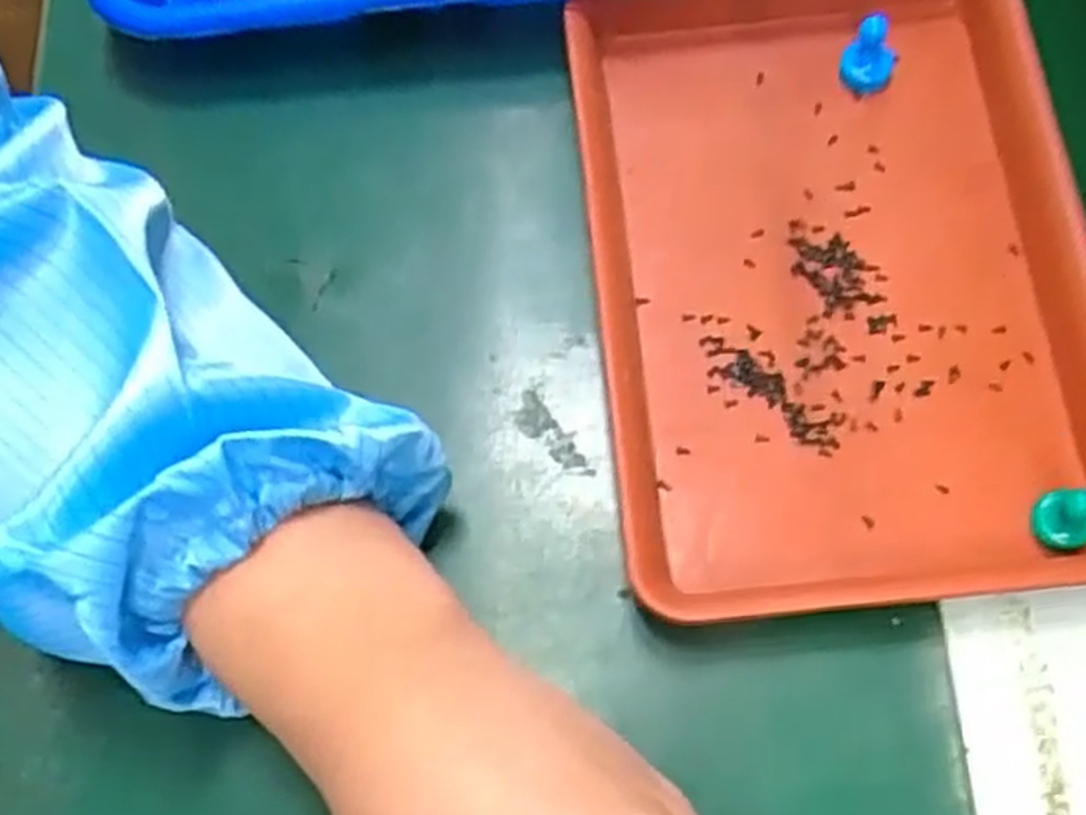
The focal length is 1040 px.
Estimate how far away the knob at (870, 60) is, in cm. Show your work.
Edges: (867, 16), (867, 96)
Actual size ≈ 2.8 cm
Apparent size = 96 - 16 = 80 px
Depth = focal length * actual size / apparent size = 1040 * 2.8 / 80 = 36.4 cm
